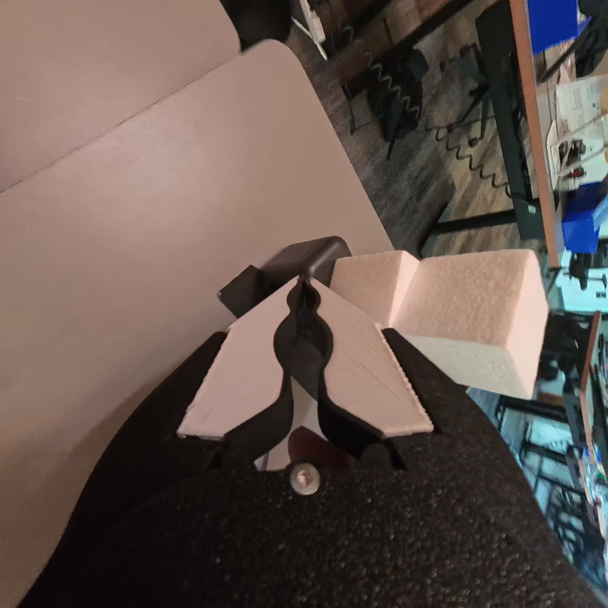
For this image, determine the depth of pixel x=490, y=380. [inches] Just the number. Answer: 4.6
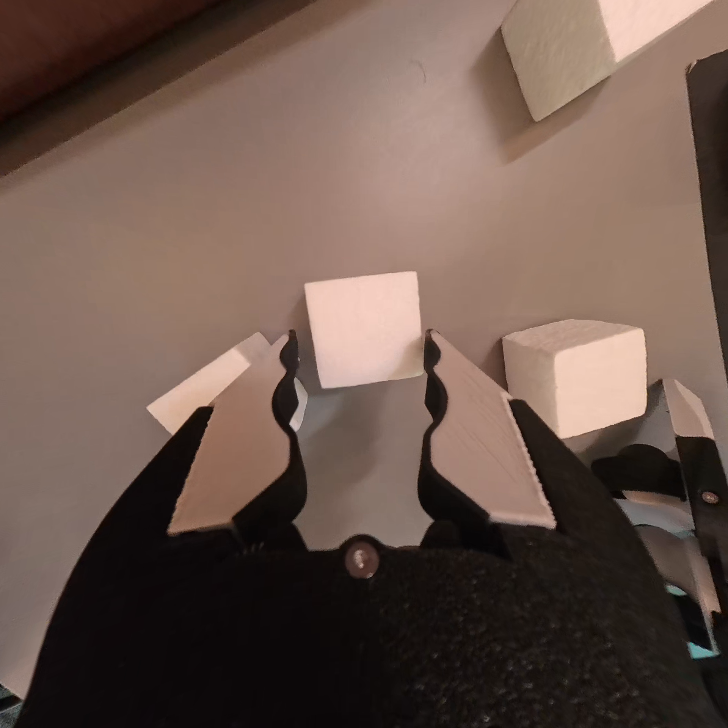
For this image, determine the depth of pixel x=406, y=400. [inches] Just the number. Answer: 7.9
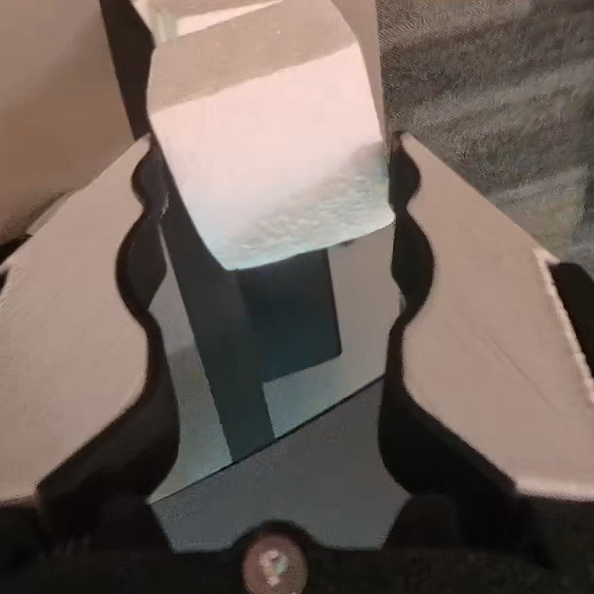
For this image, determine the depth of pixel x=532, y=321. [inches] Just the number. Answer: 3.4
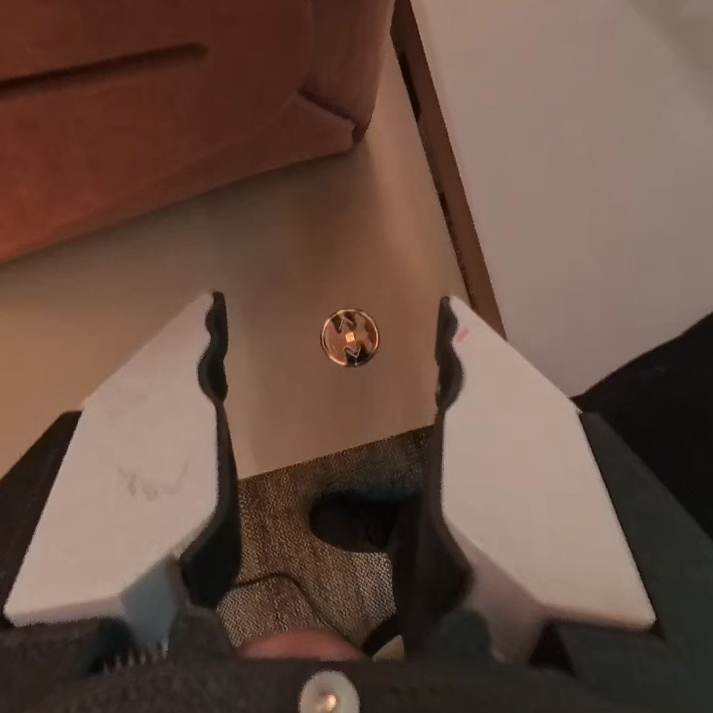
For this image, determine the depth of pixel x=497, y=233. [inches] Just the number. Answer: 11.0
